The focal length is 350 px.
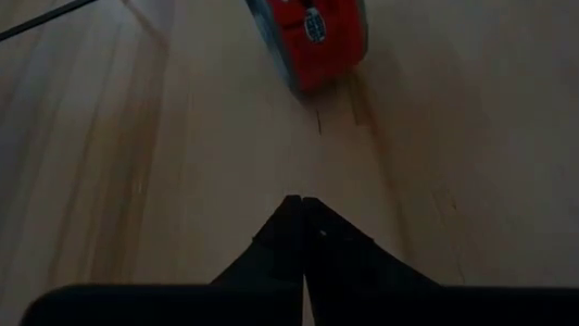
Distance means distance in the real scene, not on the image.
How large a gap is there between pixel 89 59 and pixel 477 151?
26.0 centimetres

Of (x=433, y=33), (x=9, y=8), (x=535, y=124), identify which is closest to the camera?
(x=535, y=124)

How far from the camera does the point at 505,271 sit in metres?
0.115

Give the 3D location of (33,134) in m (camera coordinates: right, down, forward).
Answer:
(-0.175, -0.020, 0.231)

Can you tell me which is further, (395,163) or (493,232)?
(395,163)

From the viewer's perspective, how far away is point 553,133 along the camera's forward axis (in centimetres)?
13.0

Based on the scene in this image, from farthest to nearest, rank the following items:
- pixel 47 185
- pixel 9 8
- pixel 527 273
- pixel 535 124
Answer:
pixel 9 8 > pixel 47 185 > pixel 535 124 > pixel 527 273

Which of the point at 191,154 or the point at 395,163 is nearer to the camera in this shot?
the point at 395,163

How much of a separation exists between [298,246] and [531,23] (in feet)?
0.499

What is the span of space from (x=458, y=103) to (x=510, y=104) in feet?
0.059

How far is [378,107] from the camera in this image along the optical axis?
157mm

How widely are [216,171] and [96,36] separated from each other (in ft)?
0.608

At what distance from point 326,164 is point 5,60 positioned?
1.046 feet

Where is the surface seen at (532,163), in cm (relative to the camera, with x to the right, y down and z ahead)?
(8.6, 0.0, 12.7)

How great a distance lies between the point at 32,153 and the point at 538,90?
0.910ft

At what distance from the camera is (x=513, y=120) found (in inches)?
5.37

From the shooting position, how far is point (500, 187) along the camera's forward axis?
0.126 metres

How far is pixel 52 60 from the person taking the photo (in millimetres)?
271

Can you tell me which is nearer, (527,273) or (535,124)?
(527,273)

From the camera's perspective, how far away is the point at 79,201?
7.36 inches

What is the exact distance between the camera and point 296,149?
0.525 feet

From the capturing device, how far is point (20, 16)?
33.2 centimetres

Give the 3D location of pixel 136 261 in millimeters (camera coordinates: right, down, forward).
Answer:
(-70, 45, 158)
